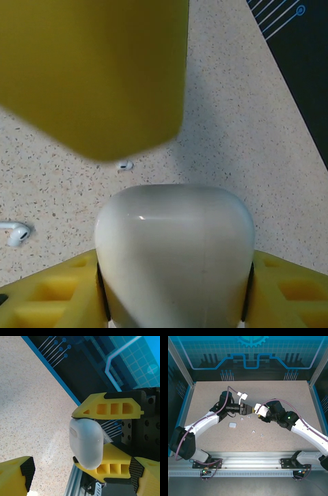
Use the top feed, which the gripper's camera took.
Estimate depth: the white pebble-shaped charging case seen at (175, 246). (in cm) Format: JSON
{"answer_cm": 6.3}
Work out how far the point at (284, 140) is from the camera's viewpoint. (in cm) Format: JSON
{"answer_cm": 50.6}
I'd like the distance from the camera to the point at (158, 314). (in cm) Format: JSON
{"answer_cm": 7.2}
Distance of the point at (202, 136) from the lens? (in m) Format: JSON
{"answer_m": 0.418}
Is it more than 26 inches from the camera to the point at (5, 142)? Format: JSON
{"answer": false}
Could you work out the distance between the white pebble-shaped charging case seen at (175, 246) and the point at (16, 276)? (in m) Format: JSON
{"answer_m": 0.264}
